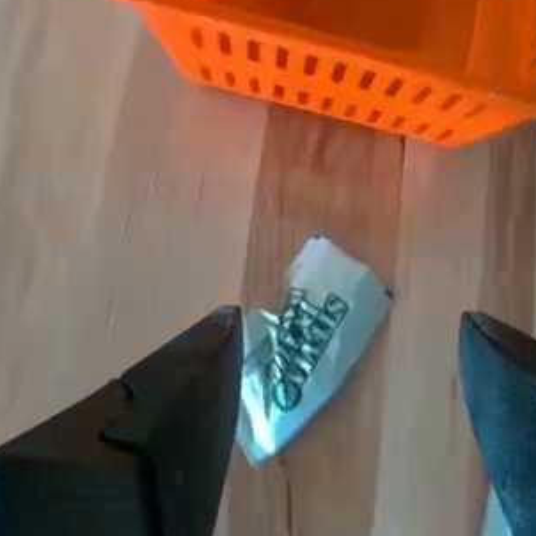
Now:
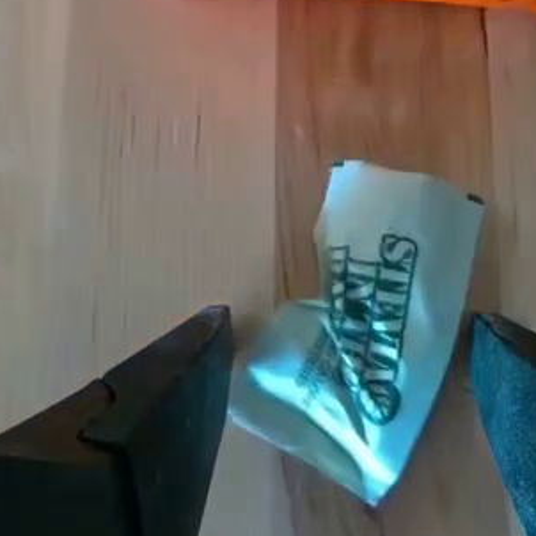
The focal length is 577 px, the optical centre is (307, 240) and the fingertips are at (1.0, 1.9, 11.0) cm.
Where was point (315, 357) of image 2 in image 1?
[257, 351]
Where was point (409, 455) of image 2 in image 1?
[289, 437]
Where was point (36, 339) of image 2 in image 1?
[67, 317]
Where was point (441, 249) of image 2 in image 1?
[360, 314]
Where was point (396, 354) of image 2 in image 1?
[309, 369]
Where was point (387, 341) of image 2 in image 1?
[307, 359]
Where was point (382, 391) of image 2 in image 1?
[291, 389]
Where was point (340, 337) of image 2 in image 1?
[279, 345]
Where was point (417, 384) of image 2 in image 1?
[315, 393]
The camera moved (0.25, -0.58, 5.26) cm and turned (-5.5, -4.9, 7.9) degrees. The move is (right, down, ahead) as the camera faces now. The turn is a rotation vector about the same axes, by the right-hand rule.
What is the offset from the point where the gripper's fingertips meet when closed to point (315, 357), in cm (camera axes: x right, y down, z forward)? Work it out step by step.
In image 1: (257, 351)
Lens distortion: small
With the camera's turn undone = (257, 351) rotated by (5.5, 4.9, -7.9) degrees = (318, 297)
Parallax in y = 297 - 357 = -60 px
Pixels from centre = 297 - 240 = 57 px
Depth = (focal length * move down - pixels from centre * move ahead) / parallax = (577 * (-0.58) - 57 * 5.26) / (-60) = (-334.66 - 299.82) / (-60) = -634.48 / (-60) = 10.6 cm
Right of the camera = (x - centre x) * depth / focal length = (315 - 307) * 10.6 / 577 = 0.1 cm
Down from the camera = (y - centre y) * depth / focal length = (357 - 240) * 10.6 / 577 = 2.1 cm
From the fingertips = (right, down, depth) - fingertips = (0.1, 2.1, 10.6) - (1.0, 1.9, 11.0) = (-0.9, 0.2, -0.4) cm
Between the fingers? yes
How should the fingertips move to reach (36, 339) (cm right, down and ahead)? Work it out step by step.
In image 1: (67, 317)
Lens distortion: small
With the camera's turn undone = (67, 317) rotated by (5.5, 4.9, -7.9) degrees = (134, 287)
Parallax in x = 134 - 36 = 98 px
Pixels from centre = 134 - 307 = -173 px
Depth = (focal length * move right - pixels from centre * move ahead) / parallax = (577 * 0.25 - (-173) * 5.26) / 98 = (144.25 - (-909.98)) / 98 = 1054.23 / 98 = 10.8 cm
Right of the camera = (x - centre x) * depth / focal length = (36 - 307) * 10.8 / 577 = -5.1 cm
Down from the camera = (y - centre y) * depth / focal length = (339 - 240) * 10.8 / 577 = 1.9 cm
From the fingertips = (right, down, depth) - fingertips = (-5.1, 1.9, 10.8) - (1.0, 1.9, 11.0) = (-6.1, 0.0, -0.2) cm
Between the fingers? no
